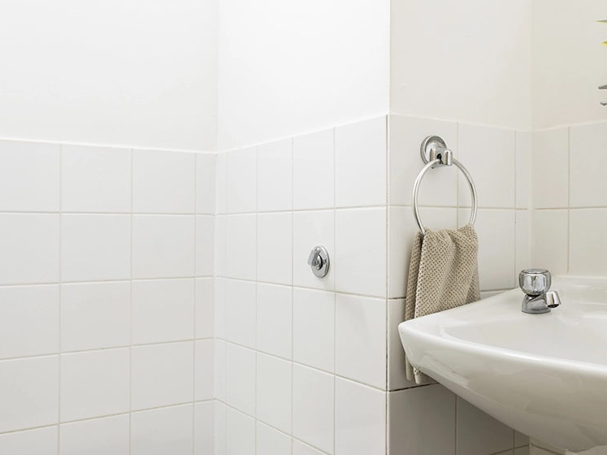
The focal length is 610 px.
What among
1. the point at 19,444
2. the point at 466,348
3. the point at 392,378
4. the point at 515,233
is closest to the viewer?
the point at 466,348

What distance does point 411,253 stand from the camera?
1078 mm

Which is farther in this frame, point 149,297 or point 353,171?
point 149,297

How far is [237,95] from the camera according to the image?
1.64 metres

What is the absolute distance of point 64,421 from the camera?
5.04 feet

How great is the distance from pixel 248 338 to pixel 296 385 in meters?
0.25

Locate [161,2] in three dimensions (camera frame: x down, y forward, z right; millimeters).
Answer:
(-597, 1687, -373)

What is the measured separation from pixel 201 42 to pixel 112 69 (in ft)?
0.84

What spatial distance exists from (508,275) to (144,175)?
37.6 inches

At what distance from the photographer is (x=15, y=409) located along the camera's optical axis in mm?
1487

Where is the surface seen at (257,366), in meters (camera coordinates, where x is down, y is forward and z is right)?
(0.34, 1.50, -0.11)

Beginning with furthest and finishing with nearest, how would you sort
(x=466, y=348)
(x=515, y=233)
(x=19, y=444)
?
(x=19, y=444) > (x=515, y=233) > (x=466, y=348)

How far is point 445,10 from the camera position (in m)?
1.15

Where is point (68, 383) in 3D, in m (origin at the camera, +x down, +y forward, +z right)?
(0.38, 1.55, -0.56)

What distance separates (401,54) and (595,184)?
457mm

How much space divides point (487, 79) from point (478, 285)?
0.42 meters

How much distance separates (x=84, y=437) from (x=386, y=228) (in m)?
0.98

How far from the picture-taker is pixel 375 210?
109cm

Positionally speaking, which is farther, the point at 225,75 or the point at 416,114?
the point at 225,75

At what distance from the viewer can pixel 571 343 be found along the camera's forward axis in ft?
3.29

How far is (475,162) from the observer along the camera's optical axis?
118 cm

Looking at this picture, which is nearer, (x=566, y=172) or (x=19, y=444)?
(x=566, y=172)

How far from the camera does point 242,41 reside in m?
1.61
